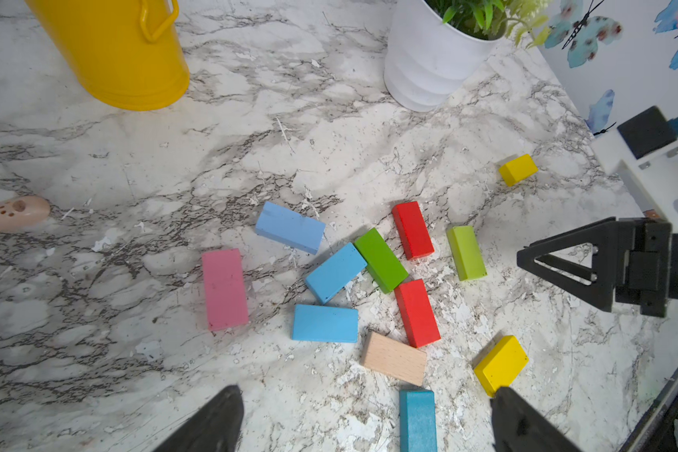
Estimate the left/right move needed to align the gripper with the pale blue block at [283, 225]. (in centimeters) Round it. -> left by 8 centimeters
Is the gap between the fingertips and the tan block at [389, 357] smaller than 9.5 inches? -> yes
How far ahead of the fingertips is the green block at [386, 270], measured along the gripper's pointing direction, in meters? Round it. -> 0.17 meters
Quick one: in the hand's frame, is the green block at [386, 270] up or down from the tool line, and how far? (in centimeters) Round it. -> down by 6 centimeters
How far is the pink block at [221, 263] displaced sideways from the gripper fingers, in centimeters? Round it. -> left by 12 centimeters
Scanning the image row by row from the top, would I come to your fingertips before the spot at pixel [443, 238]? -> no
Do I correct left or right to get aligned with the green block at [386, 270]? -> right
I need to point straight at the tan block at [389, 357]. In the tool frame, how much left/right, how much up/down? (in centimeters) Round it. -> right by 2 centimeters, down by 11 centimeters
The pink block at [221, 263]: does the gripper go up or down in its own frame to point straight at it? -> down
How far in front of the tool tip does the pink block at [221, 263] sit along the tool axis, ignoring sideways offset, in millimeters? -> 131 millimeters
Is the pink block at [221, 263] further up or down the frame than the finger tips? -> up
